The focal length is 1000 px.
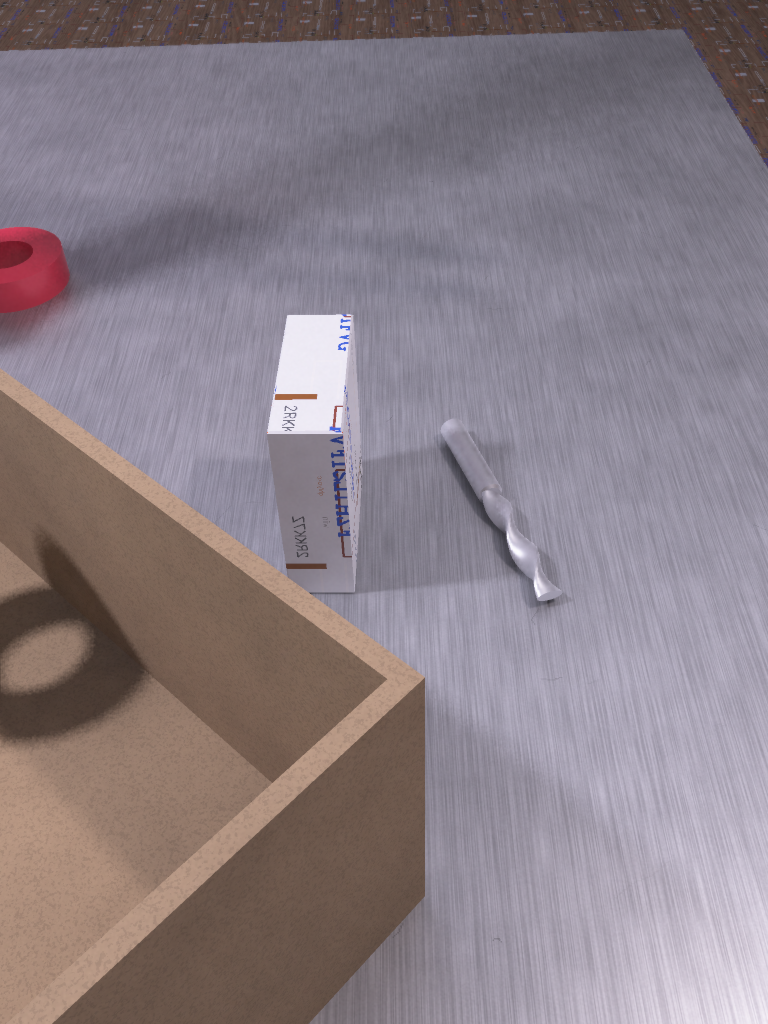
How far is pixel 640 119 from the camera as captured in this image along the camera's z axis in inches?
29.02

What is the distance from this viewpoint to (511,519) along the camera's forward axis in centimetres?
43.0

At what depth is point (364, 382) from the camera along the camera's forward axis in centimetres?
52.0

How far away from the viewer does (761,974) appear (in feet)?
1.00

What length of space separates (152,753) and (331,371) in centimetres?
15.6

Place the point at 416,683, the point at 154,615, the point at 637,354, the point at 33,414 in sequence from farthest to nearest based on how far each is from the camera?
the point at 637,354
the point at 154,615
the point at 33,414
the point at 416,683

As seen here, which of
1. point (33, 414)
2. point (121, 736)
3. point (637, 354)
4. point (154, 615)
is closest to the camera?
point (33, 414)

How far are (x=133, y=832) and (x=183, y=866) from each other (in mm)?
144

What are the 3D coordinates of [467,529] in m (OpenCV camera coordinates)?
(0.037, 0.008, 0.442)

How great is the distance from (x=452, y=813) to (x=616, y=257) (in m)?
0.38

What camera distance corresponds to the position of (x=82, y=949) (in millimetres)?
312

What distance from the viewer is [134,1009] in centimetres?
20.8

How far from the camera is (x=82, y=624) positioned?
405 millimetres

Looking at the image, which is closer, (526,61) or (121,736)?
(121,736)

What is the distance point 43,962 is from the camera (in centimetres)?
31.0

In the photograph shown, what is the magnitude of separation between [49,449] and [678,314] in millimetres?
370

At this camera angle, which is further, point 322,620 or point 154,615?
point 154,615

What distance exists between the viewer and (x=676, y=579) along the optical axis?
418 millimetres

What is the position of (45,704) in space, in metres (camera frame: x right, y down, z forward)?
(-0.128, 0.073, 0.378)

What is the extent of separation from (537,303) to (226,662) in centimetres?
33.2

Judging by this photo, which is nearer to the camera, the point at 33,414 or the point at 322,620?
the point at 322,620

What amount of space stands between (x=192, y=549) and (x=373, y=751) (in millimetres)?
83

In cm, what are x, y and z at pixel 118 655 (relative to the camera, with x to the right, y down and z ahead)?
(-10.5, 5.7, 39.4)
